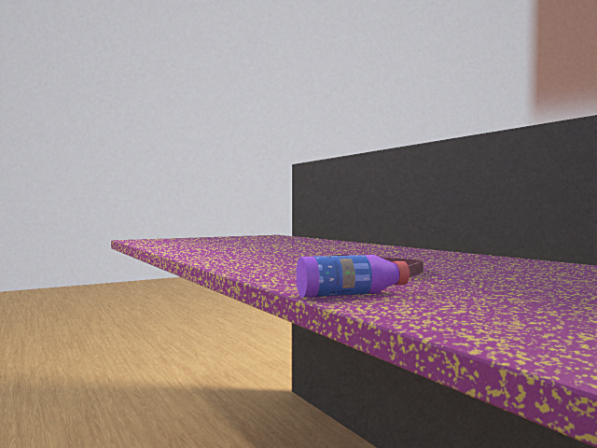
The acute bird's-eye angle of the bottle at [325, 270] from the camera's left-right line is 15°.
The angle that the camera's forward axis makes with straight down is 88°.
